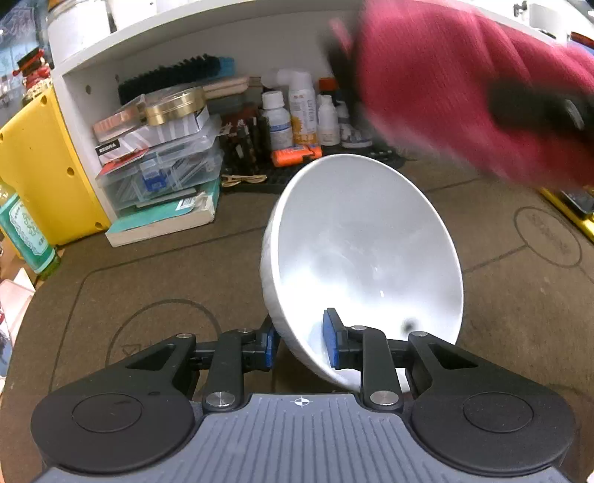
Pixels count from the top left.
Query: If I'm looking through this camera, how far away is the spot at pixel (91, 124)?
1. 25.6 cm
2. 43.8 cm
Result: 1.
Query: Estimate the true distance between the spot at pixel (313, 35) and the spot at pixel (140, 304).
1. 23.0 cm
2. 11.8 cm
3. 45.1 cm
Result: 3.
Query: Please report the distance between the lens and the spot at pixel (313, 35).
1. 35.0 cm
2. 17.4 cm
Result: 1.
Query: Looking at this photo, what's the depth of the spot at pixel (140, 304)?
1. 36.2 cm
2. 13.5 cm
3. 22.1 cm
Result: 3.
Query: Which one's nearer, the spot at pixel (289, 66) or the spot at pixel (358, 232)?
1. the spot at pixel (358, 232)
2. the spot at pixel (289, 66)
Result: 1.
